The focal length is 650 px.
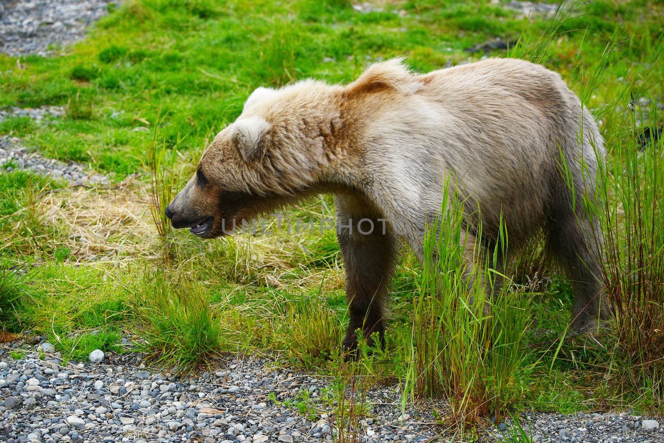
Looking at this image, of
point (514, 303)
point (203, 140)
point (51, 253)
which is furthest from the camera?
point (203, 140)

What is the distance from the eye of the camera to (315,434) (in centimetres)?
362

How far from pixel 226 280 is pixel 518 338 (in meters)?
2.70

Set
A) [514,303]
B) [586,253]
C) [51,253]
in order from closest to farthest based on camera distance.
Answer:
[514,303] → [586,253] → [51,253]

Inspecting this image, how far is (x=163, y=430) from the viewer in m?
3.65

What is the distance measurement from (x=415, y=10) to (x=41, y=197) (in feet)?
22.7

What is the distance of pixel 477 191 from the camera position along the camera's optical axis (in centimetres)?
408

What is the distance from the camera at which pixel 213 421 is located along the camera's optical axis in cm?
376

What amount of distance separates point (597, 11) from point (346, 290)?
834 cm

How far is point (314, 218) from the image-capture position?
245 inches

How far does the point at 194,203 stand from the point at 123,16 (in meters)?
6.79

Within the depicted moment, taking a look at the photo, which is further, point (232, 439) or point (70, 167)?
point (70, 167)

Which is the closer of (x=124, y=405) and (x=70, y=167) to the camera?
(x=124, y=405)

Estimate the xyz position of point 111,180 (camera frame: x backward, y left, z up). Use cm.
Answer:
(-671, 230, 43)

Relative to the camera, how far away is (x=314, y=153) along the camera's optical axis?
4.04 metres

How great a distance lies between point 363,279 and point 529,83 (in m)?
1.74

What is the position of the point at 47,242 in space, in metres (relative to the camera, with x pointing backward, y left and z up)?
(-5.72, 2.53, -0.19)

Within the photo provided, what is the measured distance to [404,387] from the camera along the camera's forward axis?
391 cm

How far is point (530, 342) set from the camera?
172 inches

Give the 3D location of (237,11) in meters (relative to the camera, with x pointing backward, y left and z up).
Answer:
(-10.26, 1.50, 3.34)

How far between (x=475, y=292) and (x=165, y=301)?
2.09m

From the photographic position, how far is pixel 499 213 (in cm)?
424

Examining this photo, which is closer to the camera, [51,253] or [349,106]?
[349,106]
